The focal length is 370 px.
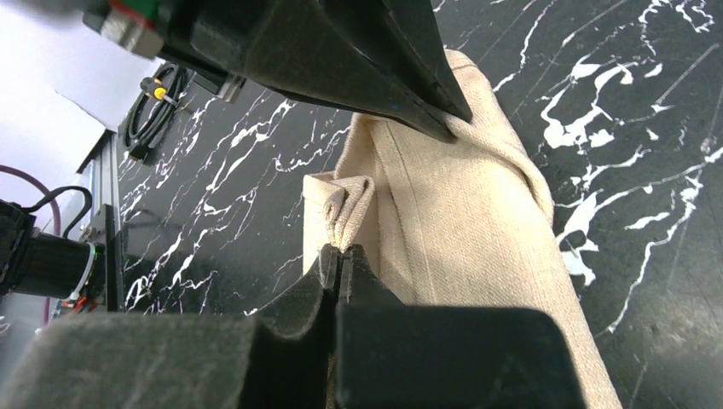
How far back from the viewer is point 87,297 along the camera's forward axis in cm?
38.4

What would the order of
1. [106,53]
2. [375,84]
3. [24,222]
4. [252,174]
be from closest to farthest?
[375,84] → [252,174] → [24,222] → [106,53]

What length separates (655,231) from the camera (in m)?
0.12

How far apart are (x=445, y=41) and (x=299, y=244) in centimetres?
14.4

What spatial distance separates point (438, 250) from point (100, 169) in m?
0.60

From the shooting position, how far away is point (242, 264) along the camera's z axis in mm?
247

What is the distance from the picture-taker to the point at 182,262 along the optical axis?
0.982 feet

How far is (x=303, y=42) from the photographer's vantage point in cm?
8.2

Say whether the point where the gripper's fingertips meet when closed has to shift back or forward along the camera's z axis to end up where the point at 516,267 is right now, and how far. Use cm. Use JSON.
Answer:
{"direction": "back", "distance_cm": 2.6}

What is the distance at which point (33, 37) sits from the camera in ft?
1.58

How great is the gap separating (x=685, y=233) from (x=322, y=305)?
0.375 ft

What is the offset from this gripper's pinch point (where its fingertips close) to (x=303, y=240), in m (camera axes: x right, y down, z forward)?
(-0.027, 0.002, 0.071)

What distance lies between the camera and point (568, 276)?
0.12 meters

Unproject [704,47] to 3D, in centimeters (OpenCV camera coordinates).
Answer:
(12.0, -5.7, 12.9)

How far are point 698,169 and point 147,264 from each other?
1.252 feet

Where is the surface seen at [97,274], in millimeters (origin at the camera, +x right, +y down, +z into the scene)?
(-281, 71, 389)

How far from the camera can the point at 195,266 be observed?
0.934 ft

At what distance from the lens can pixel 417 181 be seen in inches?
6.41

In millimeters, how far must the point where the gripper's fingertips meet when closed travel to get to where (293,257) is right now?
78

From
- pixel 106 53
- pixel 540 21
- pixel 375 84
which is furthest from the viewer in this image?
pixel 106 53

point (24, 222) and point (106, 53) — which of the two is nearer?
point (24, 222)

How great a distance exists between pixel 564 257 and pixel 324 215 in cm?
8.9

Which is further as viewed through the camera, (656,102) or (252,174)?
(252,174)

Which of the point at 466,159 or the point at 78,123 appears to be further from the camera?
the point at 78,123

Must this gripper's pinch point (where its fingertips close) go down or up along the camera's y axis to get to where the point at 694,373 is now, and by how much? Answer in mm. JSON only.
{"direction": "down", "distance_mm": 28}

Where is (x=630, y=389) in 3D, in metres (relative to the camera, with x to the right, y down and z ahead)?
(0.080, 0.054, 0.108)

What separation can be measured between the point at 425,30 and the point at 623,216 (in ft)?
0.30
